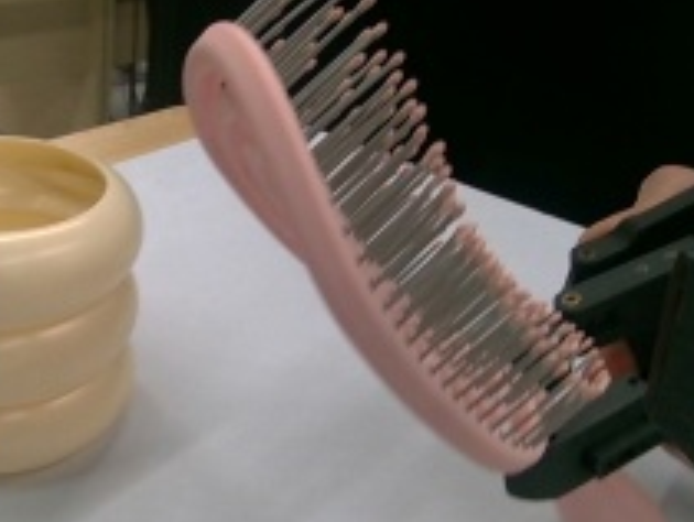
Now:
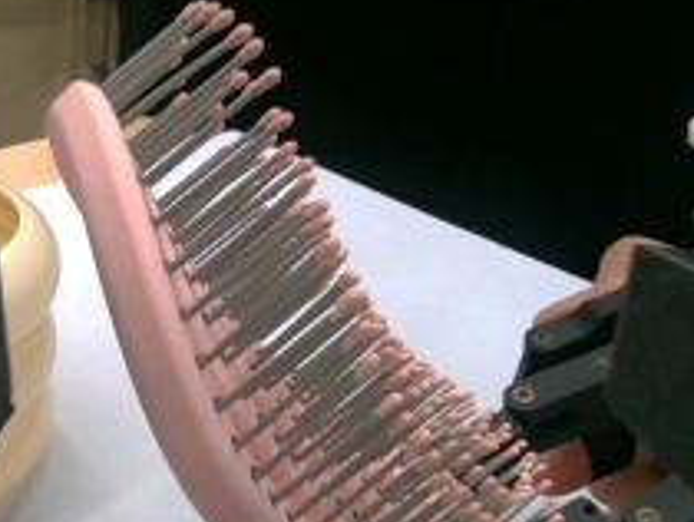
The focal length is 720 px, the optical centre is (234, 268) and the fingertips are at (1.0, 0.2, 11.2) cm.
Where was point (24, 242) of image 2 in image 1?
[114, 203]
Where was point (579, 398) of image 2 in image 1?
[622, 299]
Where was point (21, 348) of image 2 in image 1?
[94, 311]
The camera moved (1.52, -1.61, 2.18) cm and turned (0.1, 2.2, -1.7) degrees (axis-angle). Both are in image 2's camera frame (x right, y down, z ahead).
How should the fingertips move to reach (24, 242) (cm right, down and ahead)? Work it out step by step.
In image 1: (114, 203)
Lens distortion: small
With the camera's turn undone = (114, 203) rotated by (-0.1, -2.2, 1.7) degrees = (87, 200)
Shift in x = 87 - 24 = 63 px
Pixels from centre = 87 - 234 = -147 px
Depth = (focal length * move right - pixels from centre * move ahead) / shift = (720 * 1.52 - (-147) * 2.18) / 63 = (1094.4 - (-320.46)) / 63 = 1414.86 / 63 = 22.5 cm
Right of the camera = (x - centre x) * depth / focal length = (24 - 234) * 22.5 / 720 = -6.6 cm
Down from the camera = (y - centre y) * depth / focal length = (242 - 268) * 22.5 / 720 = -0.8 cm
From the fingertips = (right, down, depth) - fingertips = (-6.6, -0.8, 22.5) - (1.0, 0.2, 11.2) = (-7.6, -1.0, 11.3) cm
Between the fingers? no
